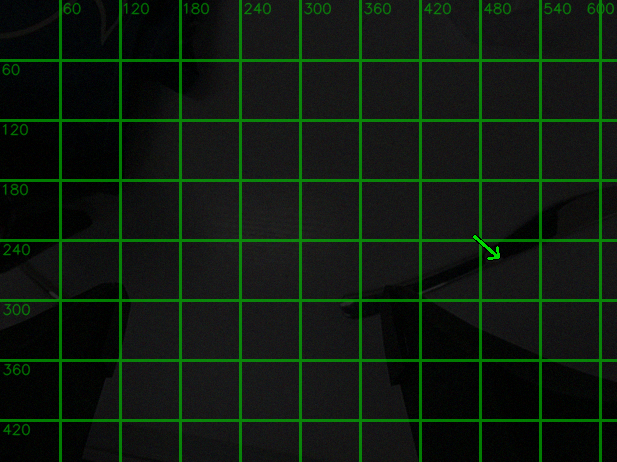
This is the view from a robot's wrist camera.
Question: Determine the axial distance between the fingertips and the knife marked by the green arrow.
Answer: About 4.7in, forward only.

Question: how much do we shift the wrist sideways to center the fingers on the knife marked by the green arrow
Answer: Around 6.5in to the right.

